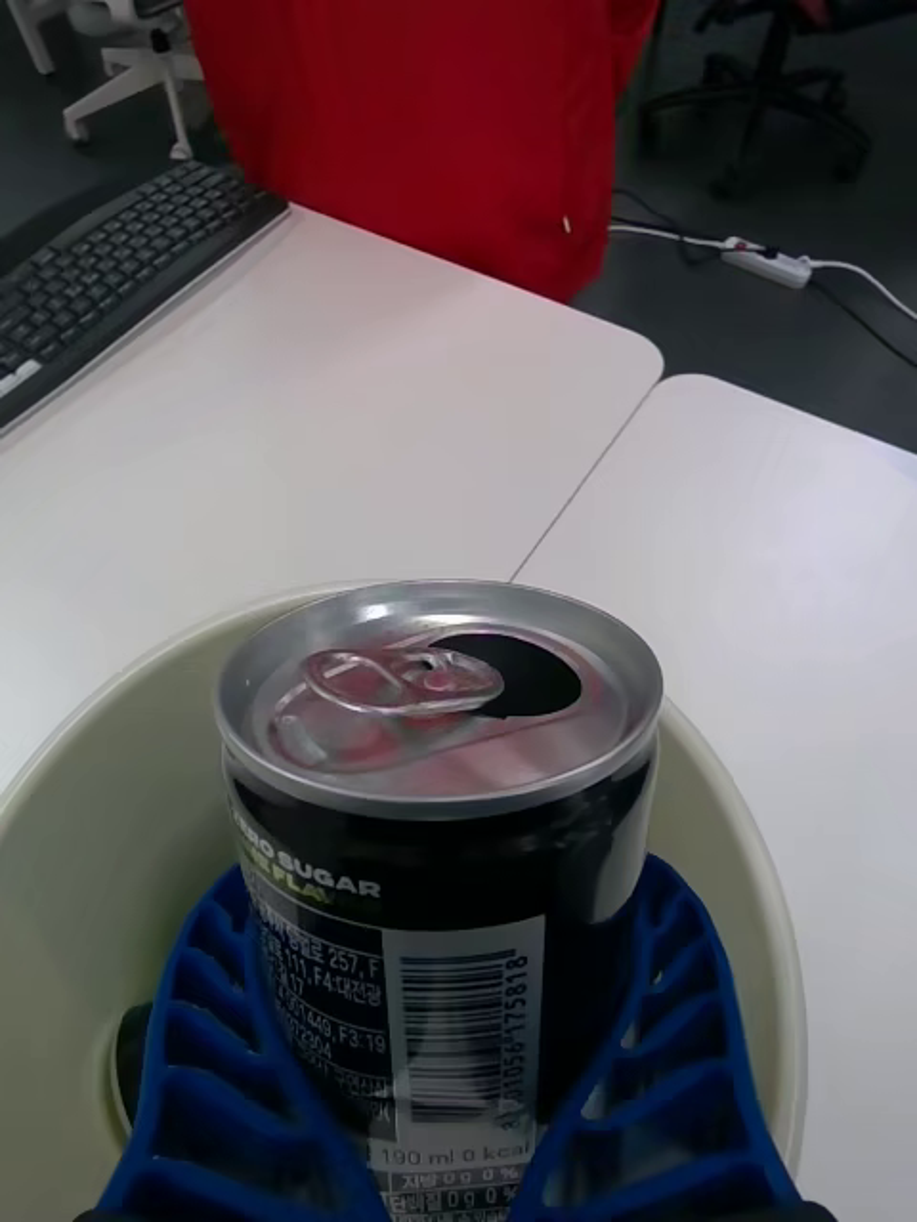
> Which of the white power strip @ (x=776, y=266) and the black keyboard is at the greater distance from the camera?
The white power strip.
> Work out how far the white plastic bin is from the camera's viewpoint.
Approximately 246 mm.
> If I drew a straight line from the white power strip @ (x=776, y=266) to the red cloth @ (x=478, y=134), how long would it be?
Approximately 1562 mm.
